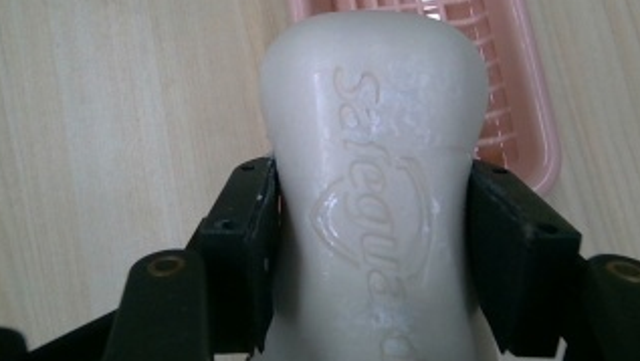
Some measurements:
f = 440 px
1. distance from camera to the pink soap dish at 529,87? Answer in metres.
~0.155 m
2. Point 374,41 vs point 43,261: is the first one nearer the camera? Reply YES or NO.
YES
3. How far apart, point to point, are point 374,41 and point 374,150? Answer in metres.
~0.019 m
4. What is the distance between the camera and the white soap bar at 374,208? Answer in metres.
~0.072 m
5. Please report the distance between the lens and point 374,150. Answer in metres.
~0.073 m
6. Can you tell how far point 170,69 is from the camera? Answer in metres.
~0.184 m
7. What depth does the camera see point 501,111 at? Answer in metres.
~0.165 m
